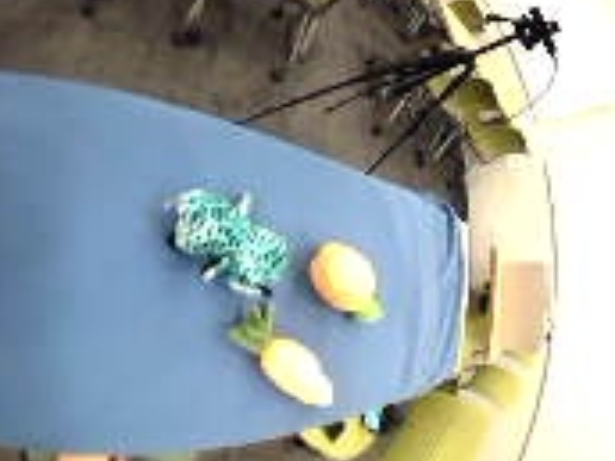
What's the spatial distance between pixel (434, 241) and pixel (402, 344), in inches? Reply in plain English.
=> The estimated distance from pixel (402, 344) to pixel (434, 241) is 11.1in.
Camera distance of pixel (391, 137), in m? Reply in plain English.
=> From the viewpoint of this photo, pixel (391, 137) is 2.138m away.
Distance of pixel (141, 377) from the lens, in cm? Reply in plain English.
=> From the lens, pixel (141, 377) is about 23.8cm away.
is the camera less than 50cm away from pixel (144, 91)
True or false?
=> False
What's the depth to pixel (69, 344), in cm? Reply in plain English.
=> The camera sees pixel (69, 344) at a depth of 19.7cm.
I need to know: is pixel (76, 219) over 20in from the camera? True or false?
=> False
